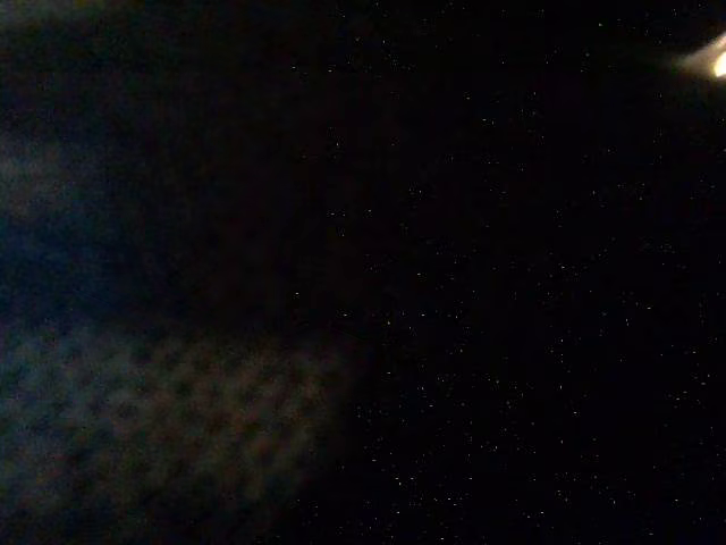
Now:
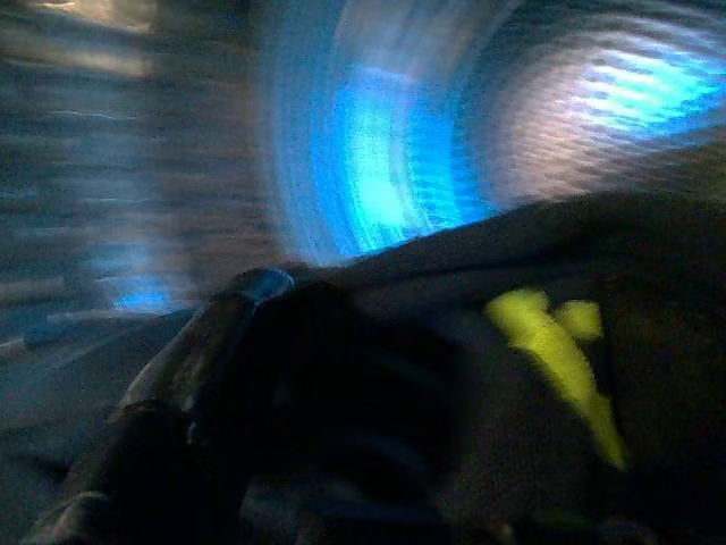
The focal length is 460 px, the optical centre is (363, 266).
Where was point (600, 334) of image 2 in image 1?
out of view
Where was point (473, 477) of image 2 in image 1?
on the gripper
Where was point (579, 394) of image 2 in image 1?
out of view
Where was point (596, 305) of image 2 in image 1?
out of view
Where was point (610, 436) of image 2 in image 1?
out of view
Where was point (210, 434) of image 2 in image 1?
on the gripper
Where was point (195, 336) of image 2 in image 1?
on the gripper
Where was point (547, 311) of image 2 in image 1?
out of view
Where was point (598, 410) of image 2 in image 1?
out of view
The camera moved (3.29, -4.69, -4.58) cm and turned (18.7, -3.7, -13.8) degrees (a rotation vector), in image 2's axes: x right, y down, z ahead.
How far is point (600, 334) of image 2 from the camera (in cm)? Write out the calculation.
Match in image 1: out of view, so can't triangulate
Estimated depth ~ 8.6 cm
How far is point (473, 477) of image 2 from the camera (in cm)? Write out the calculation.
Match in image 1: it moves with the camera, so can't triangulate
Estimated depth ~ 7.5 cm
